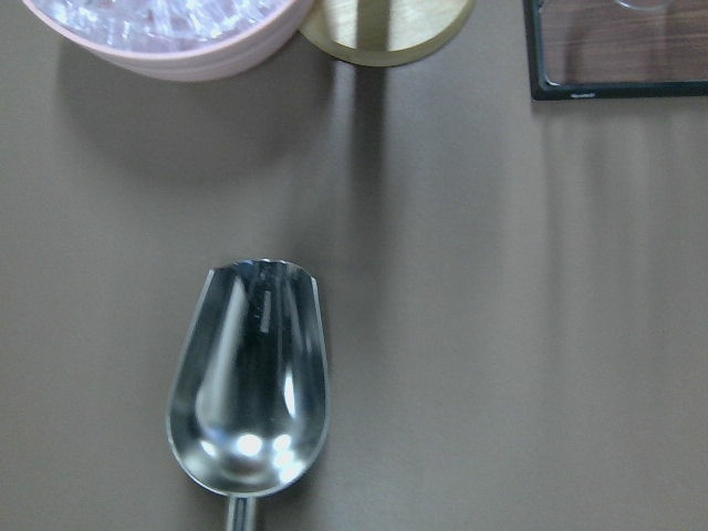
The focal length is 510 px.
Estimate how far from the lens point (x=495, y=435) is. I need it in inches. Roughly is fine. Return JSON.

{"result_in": 14}

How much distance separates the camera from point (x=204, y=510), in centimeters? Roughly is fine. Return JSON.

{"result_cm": 34}

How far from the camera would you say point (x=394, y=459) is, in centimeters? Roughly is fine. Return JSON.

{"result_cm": 34}

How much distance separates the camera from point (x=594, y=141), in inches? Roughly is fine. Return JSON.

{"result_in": 14}

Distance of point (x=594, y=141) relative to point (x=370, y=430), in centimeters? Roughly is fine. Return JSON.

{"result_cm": 26}

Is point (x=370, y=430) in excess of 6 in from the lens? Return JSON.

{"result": true}

